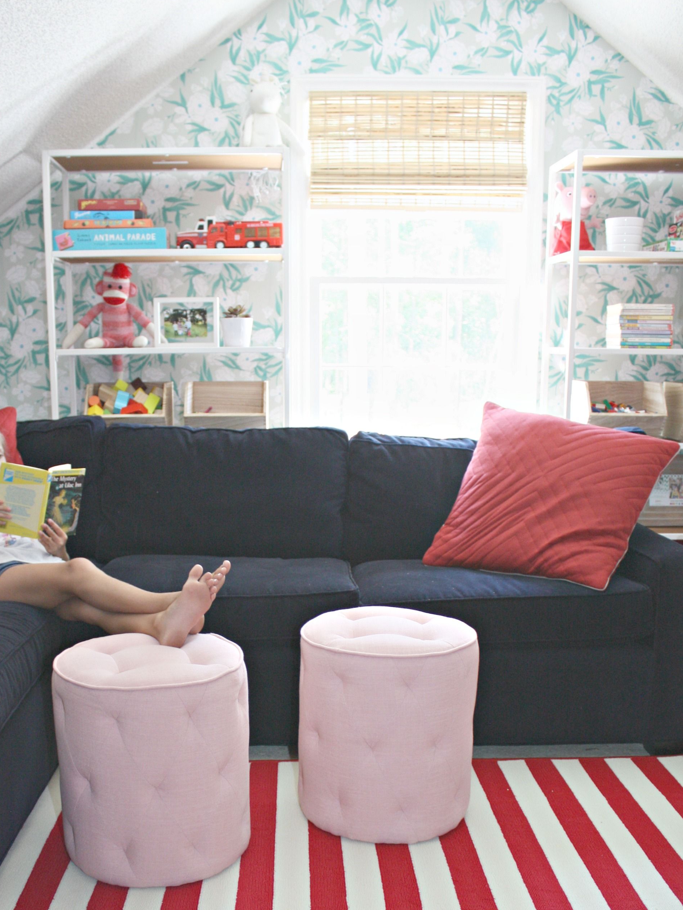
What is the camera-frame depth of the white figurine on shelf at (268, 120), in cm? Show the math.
Edge pixels: (271, 82), (271, 146)
Real size across the view ~ 26.9 cm
Apparent size = 146 - 82 = 64 px
Focal length ~ 890 px
Distance from the camera = focal length * real size / apparent size = 890 * 26.9 / 64 = 374.1 cm
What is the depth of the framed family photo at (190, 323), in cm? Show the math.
Edge pixels: (154, 322), (219, 322)
Real size across the view ~ 28.1 cm
Apparent size = 219 - 154 = 65 px
Distance from the camera = focal length * real size / apparent size = 890 * 28.1 / 65 = 384.8 cm
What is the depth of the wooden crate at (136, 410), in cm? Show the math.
Edge pixels: (84, 404), (173, 404)
Real size across the view ~ 38.8 cm
Apparent size = 173 - 84 = 89 px
Distance from the camera = focal length * real size / apparent size = 890 * 38.8 / 89 = 388.0 cm
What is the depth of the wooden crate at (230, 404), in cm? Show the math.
Edge pixels: (184, 404), (268, 404)
Real size across the view ~ 37.2 cm
Apparent size = 268 - 184 = 84 px
Distance from the camera = focal length * real size / apparent size = 890 * 37.2 / 84 = 394.1 cm
